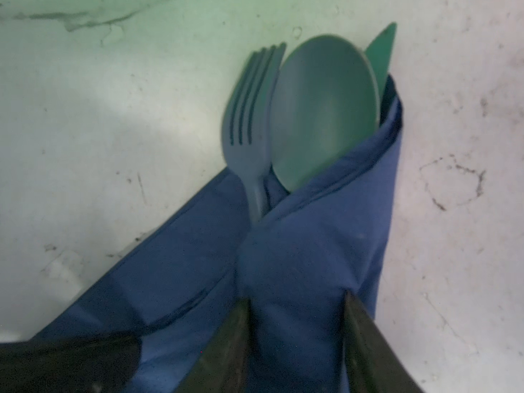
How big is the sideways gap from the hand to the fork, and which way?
Left by 1.5 cm
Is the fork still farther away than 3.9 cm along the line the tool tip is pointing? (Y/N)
N
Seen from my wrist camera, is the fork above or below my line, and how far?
Up by 6.5 cm
